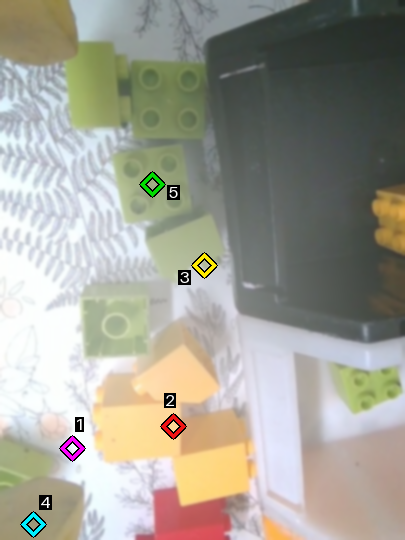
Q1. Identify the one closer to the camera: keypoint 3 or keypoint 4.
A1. keypoint 4

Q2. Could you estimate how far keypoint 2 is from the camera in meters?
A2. 0.209

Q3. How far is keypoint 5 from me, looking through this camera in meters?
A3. 0.186

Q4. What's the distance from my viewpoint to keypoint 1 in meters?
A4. 0.241

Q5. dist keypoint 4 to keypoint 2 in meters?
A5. 0.134

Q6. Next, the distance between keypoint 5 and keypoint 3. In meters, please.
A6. 0.044

